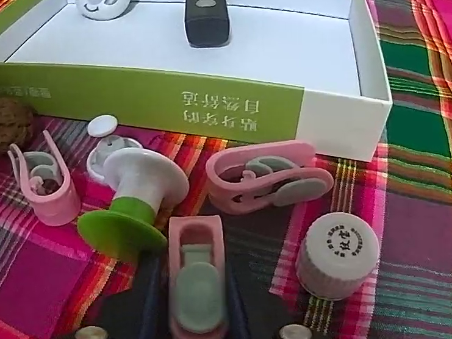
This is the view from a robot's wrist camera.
[request] Were the photo printed and hung upside down on a wall, which of the pink clip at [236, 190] or the white cap at [341, 248] would be seen nearer the floor?
(A) the pink clip (B) the white cap
[reply] A
[request] Claim one: the pink clip sits left of the white cap at [341, 248]. Claim two: the pink clip sits right of the white cap at [341, 248]. Which claim is false, the second claim or the first claim?
(A) the first claim (B) the second claim
[reply] B
[request] Is pulling the white cap at [341, 248] to the left in the photo a way to move it away from the pink clip?
(A) no (B) yes
[reply] A
